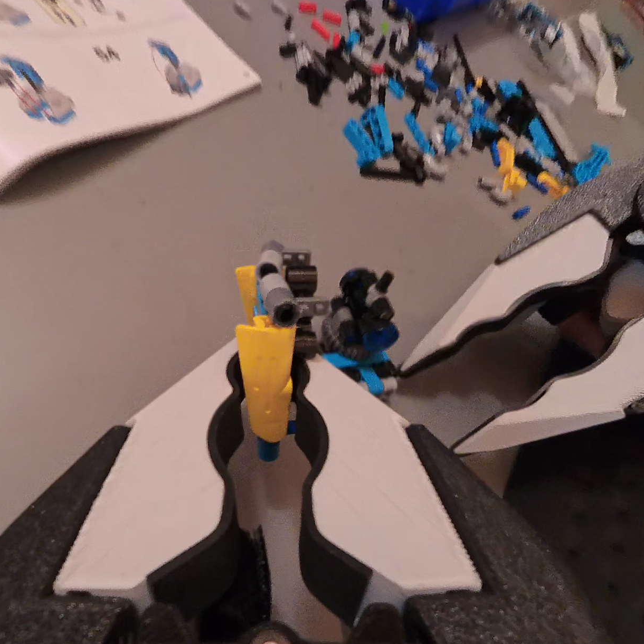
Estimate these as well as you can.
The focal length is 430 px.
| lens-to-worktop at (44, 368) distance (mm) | 142 |
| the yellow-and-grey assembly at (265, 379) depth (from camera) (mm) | 109 |
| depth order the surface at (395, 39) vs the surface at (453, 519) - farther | surface at (395, 39) |
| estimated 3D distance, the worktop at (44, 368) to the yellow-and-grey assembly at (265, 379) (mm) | 91 |
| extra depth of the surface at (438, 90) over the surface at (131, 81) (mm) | 170 |
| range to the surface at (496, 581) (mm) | 62 |
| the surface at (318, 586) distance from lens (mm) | 71 |
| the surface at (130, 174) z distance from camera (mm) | 201 |
